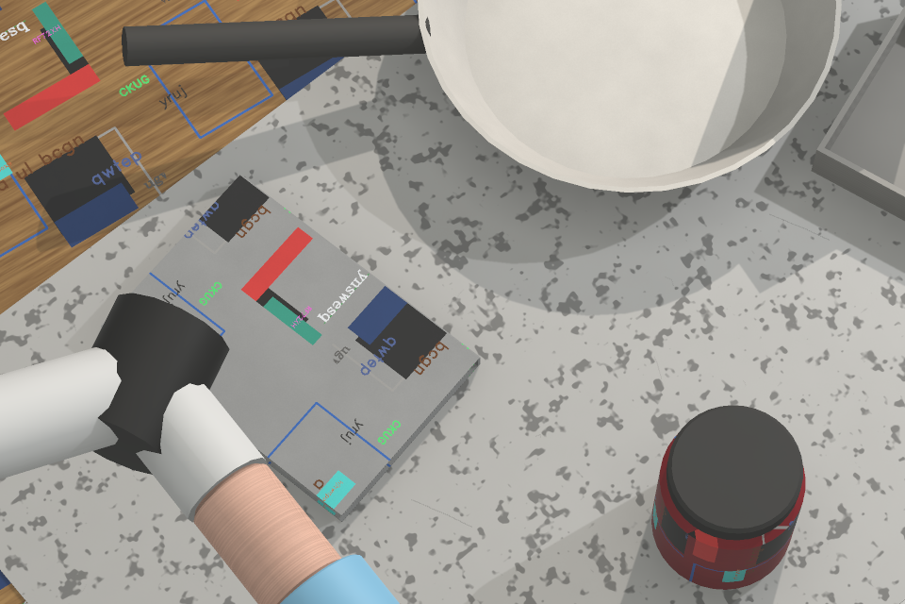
The jar @ x=728, y=497 appears at a camera distance of 5.7 feet.
Along the camera's viewing axis, the book @ x=309, y=345 is 6.1 feet out.
From the jar @ x=728, y=497 to the book @ x=309, y=345 it is 0.9 feet.
